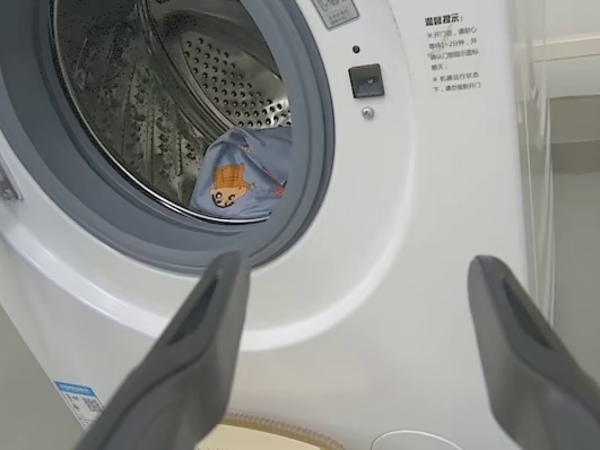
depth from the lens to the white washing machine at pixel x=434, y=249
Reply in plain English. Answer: From where the picture was taken, the white washing machine at pixel x=434, y=249 is about 14.8 inches away.
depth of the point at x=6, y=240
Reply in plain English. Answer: From where the picture was taken, the point at x=6, y=240 is about 22.5 inches away.
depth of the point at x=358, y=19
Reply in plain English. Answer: From where the picture was taken, the point at x=358, y=19 is about 12.9 inches away.
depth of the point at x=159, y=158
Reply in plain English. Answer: From where the picture was taken, the point at x=159, y=158 is about 28.6 inches away.
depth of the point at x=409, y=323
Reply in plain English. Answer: From where the picture was taken, the point at x=409, y=323 is about 16.5 inches away.
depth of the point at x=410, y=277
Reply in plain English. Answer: From where the picture was taken, the point at x=410, y=277 is about 15.6 inches away.
